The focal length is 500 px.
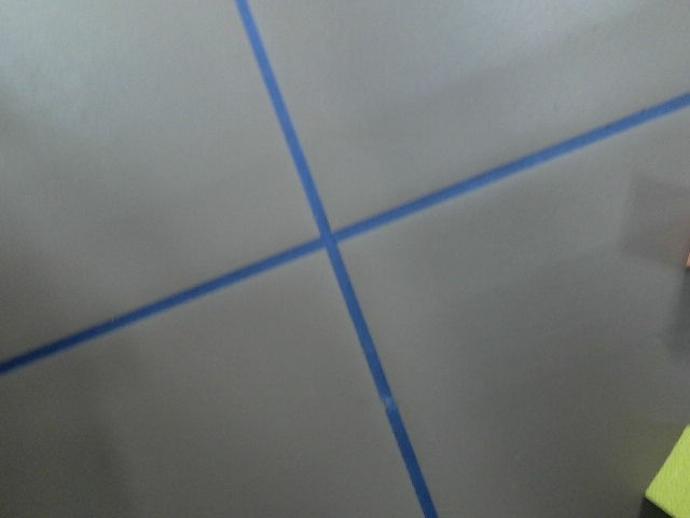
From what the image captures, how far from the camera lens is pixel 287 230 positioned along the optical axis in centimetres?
40.4

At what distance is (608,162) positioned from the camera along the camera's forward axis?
38.7 centimetres

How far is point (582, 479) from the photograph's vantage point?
0.370 metres

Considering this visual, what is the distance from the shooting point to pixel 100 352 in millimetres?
408

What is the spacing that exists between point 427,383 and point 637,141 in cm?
24.7

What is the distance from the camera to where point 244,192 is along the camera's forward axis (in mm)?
409

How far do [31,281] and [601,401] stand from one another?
463 mm

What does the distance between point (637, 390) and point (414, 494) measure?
18.4cm

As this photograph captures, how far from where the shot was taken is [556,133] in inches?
15.44

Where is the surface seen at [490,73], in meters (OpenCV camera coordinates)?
(0.115, -0.150, 0.400)

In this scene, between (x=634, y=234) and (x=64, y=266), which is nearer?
(x=634, y=234)

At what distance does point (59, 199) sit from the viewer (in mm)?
421

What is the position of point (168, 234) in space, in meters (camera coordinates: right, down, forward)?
(-0.145, -0.022, 0.411)

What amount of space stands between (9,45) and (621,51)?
1.683 ft

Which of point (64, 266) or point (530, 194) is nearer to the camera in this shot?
point (530, 194)

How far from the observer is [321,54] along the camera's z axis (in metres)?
0.413

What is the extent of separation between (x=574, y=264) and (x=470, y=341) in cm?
9.8

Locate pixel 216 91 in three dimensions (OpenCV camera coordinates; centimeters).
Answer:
(-10.7, -14.2, 41.7)

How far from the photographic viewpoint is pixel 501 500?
37.3cm

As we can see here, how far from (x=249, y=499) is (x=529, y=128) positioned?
0.362 metres
